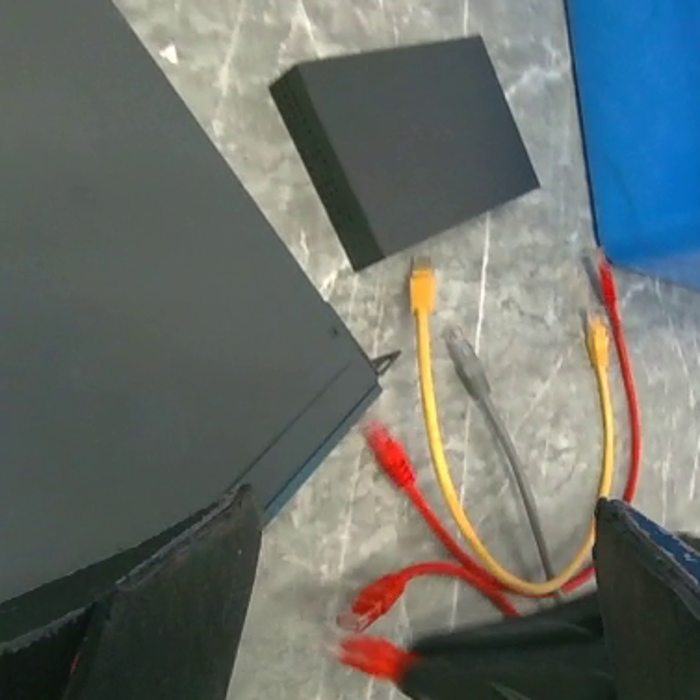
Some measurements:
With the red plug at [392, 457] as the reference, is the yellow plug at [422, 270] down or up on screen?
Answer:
Up.
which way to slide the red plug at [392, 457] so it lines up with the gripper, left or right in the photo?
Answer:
Right.
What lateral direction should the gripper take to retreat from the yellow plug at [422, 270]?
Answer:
Right.
